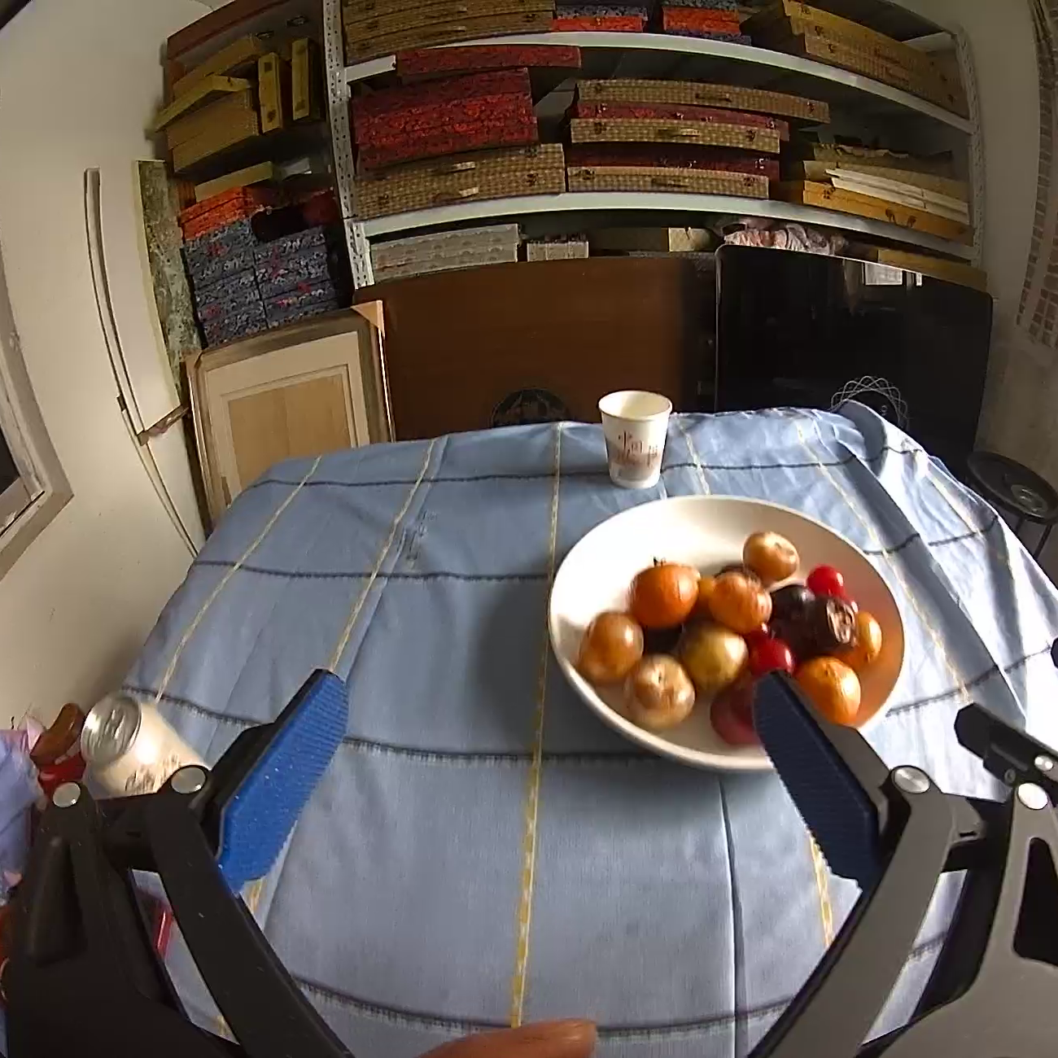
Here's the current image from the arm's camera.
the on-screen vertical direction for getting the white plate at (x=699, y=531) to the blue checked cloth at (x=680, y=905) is down
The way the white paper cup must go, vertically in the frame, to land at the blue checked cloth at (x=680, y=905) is down.
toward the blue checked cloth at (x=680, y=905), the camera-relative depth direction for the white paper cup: closer
